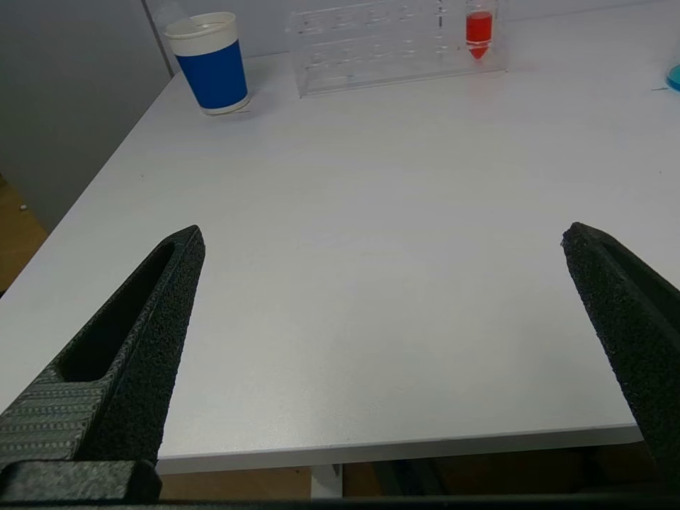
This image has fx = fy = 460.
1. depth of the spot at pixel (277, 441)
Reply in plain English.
Close to 23.2 cm.
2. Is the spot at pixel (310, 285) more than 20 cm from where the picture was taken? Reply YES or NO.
YES
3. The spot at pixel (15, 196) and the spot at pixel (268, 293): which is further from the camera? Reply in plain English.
The spot at pixel (15, 196) sits farther back.
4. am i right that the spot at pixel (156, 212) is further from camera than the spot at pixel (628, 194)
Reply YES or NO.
YES
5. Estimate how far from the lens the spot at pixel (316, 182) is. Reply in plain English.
Around 40.0 cm.
